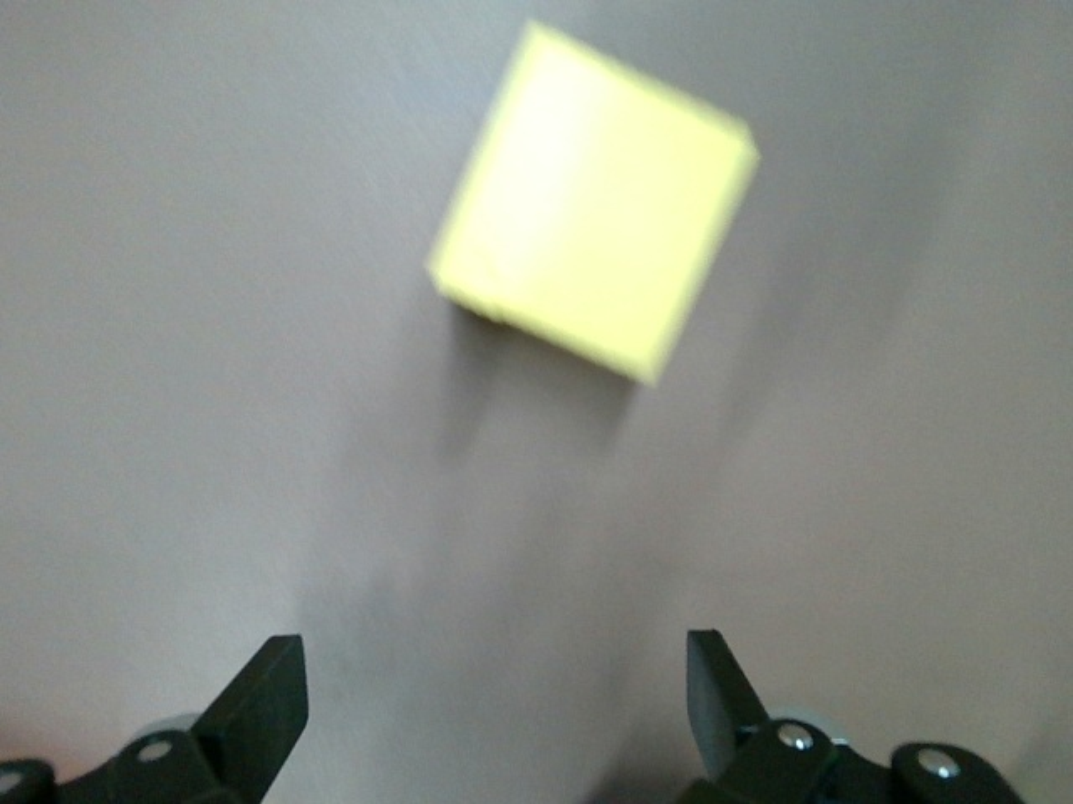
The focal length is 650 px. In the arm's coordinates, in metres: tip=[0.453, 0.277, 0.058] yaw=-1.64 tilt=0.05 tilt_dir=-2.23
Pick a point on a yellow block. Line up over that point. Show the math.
Yellow block: at (606, 183)
Spot straight below the gripper: (500, 548)
Offset right in the image: about 0.027 m
Offset up in the image: about 0.112 m
Image right, in the arm's axes = (cos(yaw), sin(yaw)) = (cos(-1.64), sin(-1.64)) = (-0.069, -0.998)
Image up, in the arm's axes = (-sin(yaw), cos(yaw)) = (0.998, -0.069)
Move = offset right * image right + offset up * image up = 0.027 * (-0.069, -0.998) + 0.112 * (0.998, -0.069) = (0.110, -0.035) m
Target = tip + move = (0.453, 0.277) + (0.110, -0.035) = (0.563, 0.242) m
Distance to move = sqrt(0.110^2 + (-0.035)^2) = 0.115 m
Already lined up (within 0.02 m)? 0.115 >= 0.02, so no
